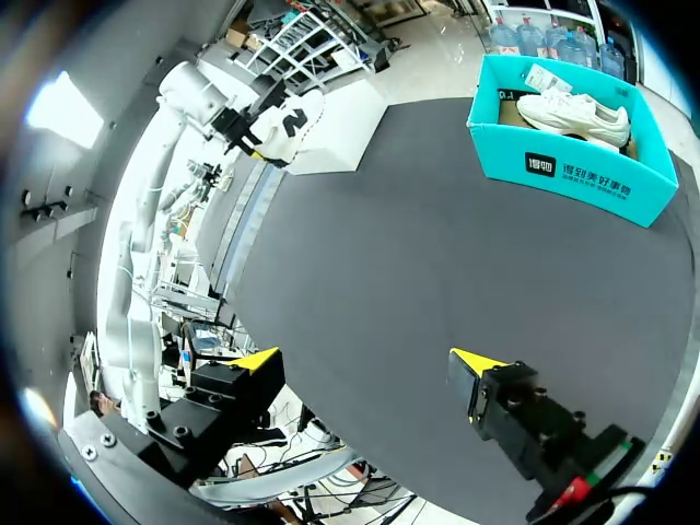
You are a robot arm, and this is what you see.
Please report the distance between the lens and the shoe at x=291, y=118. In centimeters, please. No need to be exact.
53 cm

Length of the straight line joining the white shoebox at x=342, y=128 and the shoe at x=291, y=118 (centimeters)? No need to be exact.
15 cm

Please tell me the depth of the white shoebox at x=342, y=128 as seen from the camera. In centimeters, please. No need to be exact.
57 cm

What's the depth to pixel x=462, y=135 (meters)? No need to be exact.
0.47 m

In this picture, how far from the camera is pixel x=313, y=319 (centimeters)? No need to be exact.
60 cm

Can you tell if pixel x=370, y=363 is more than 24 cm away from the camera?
Yes

